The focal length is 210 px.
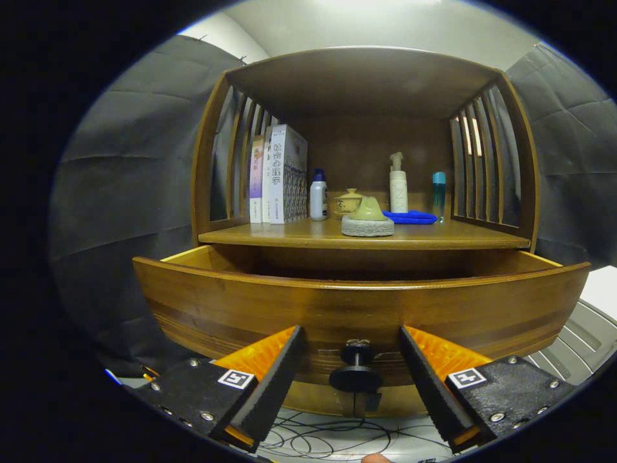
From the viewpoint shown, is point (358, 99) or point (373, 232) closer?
point (373, 232)

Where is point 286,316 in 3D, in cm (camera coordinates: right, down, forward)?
(-1.9, 7.3, 14.8)

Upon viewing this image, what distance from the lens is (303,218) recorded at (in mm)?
557

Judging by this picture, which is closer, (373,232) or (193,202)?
(373,232)

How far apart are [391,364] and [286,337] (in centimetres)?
9.2

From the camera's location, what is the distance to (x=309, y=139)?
601 millimetres

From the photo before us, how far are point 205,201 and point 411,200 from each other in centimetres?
52.2

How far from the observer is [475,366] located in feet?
0.183

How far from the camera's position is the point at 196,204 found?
0.312 meters

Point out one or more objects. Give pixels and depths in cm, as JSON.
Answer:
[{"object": "teal bottle", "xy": [439, 193], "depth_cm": 44.1}, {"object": "white bottle", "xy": [318, 196], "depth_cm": 48.0}, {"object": "pump bottle", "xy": [398, 185], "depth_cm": 47.4}, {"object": "small lidded pot", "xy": [349, 202], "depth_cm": 47.1}, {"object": "blue cloth", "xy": [410, 217], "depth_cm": 39.8}, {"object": "countertop stand books", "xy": [278, 177], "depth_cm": 42.7}]

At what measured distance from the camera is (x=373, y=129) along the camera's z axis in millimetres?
545

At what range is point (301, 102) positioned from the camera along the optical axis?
1.587 ft

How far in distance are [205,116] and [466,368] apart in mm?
456

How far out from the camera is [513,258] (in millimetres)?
202

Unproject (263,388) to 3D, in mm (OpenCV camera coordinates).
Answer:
(-25, 78, 67)

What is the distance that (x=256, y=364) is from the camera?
0.093 m

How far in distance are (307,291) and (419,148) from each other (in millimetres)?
596

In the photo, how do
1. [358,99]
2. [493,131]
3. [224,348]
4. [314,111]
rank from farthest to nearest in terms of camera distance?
[314,111] → [358,99] → [493,131] → [224,348]
